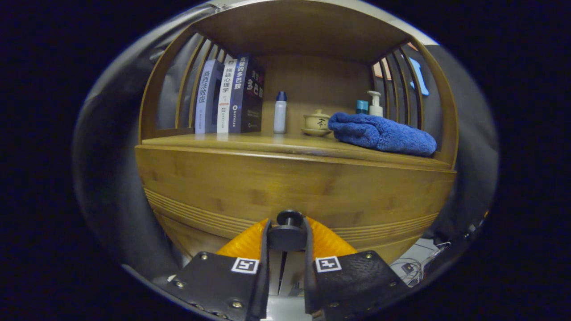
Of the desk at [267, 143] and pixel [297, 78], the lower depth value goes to the desk at [267, 143].
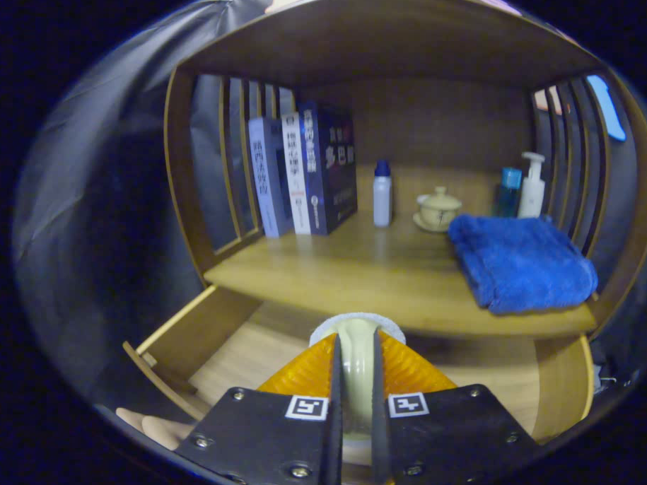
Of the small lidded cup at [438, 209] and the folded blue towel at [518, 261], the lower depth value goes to the folded blue towel.
